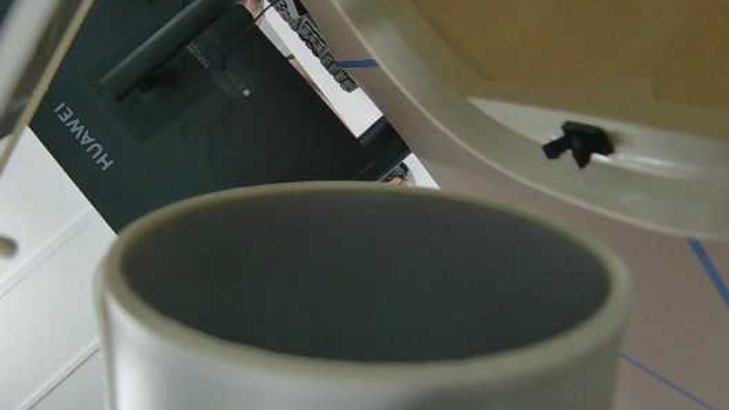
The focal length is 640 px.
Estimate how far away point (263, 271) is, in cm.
14.4
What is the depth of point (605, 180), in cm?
13.8
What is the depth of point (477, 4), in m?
0.177
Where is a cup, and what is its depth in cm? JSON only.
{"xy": [322, 334], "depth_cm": 14.6}
